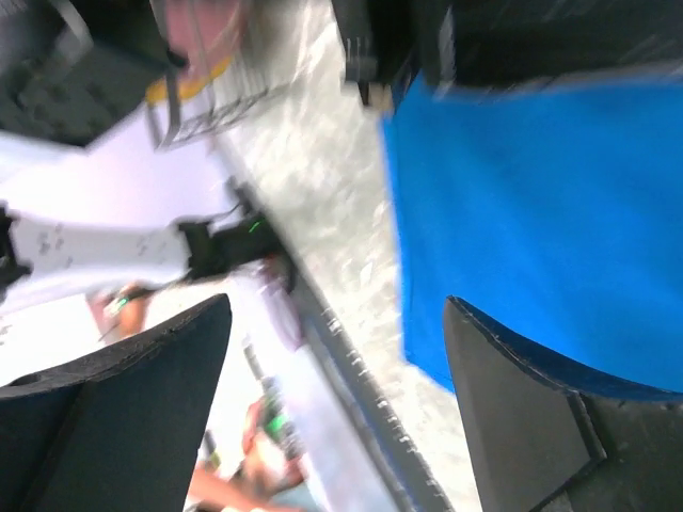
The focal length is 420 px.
What's the 3D distance pixel 381,52 to pixel 428,452? Give it in cm.
Straight line: 33.0 centimeters.
Of pixel 493,320 and pixel 211,481, is the latter farther from the camera? Yes or no?
yes
Determine whether pixel 626,57 is positioned at a distance of less than 20 centimeters from the camera. Yes or no?
yes
Which of pixel 64,310 and pixel 428,452 is the camera farther from?
The more distant is pixel 64,310.
